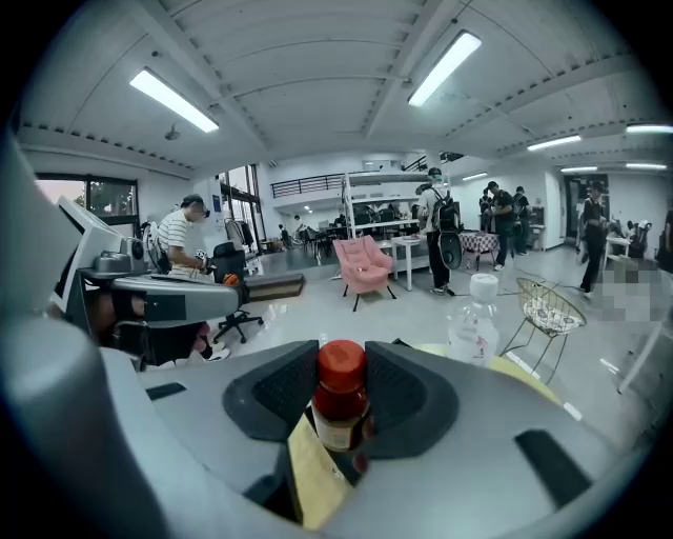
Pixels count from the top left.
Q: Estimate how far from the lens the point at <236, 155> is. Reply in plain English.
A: From the look of it, the point at <236, 155> is 2.57 metres from the camera.
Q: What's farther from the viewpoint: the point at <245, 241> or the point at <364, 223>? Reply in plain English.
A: Measured from the camera, the farther of the point at <245, 241> and the point at <364, 223> is the point at <245, 241>.
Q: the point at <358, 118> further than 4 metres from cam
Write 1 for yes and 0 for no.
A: 0
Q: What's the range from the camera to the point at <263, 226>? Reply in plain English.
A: The point at <263, 226> appears at a camera distance of 5.95 metres.
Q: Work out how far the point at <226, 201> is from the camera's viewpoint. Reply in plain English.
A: The camera sees the point at <226, 201> at a depth of 4.47 metres.
